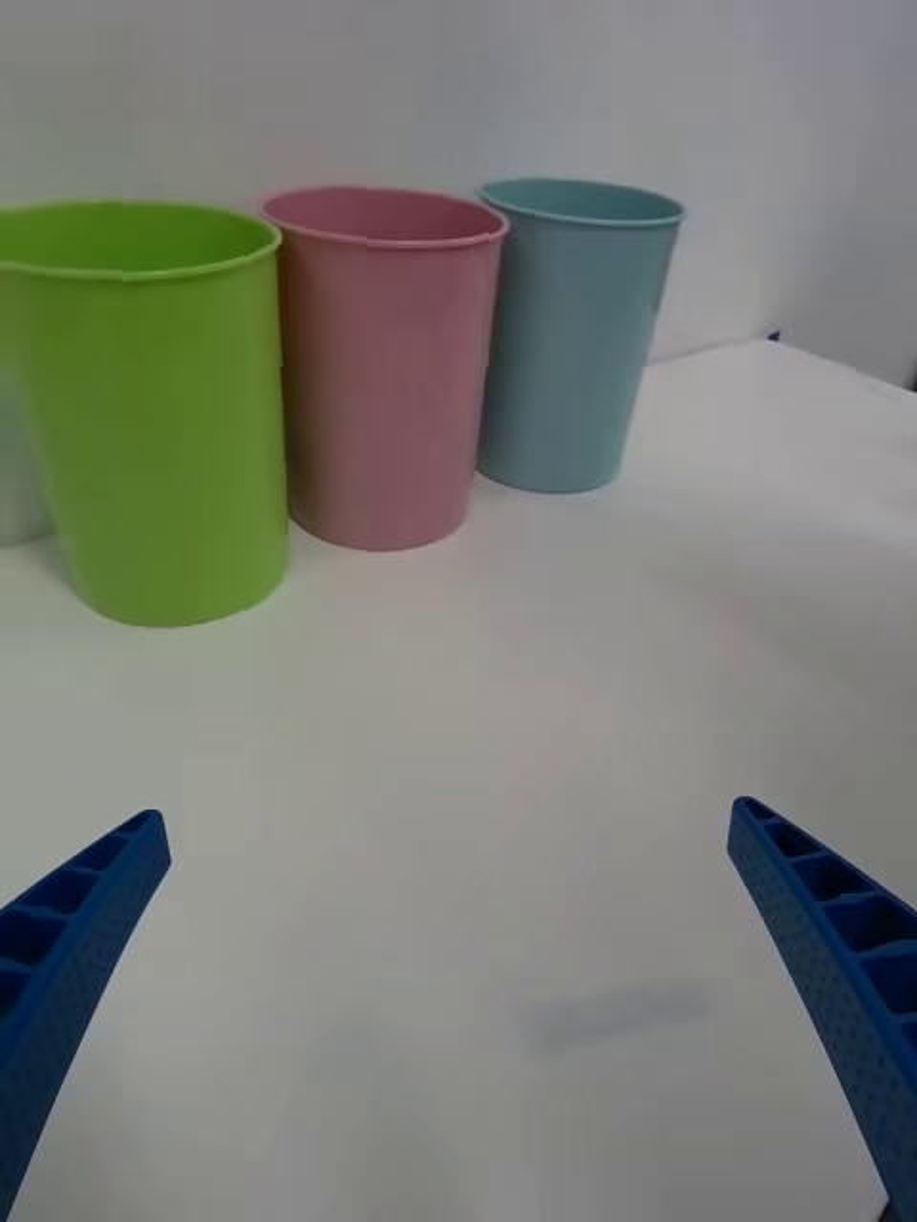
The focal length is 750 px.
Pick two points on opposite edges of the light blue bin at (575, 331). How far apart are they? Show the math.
Actual size ≈ 26.8 cm
Opposite edges: (580, 180), (580, 491)
Size in pixels = 491 − 180 = 311 px
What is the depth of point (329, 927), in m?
0.339
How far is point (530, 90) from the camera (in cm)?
61.3
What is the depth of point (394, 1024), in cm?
30.8
